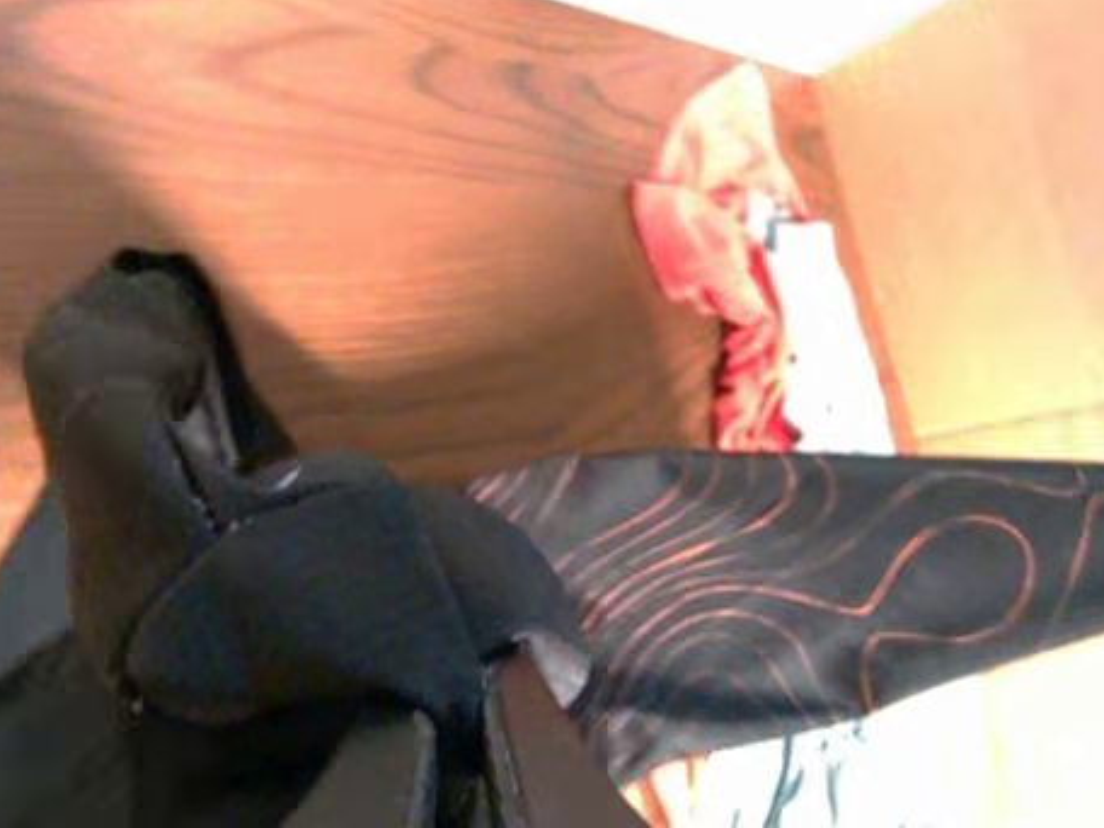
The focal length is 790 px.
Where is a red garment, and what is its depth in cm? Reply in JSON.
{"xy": [720, 165], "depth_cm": 68.2}
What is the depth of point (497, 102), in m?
0.545
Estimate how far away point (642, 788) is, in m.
0.479
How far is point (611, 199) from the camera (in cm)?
60.1
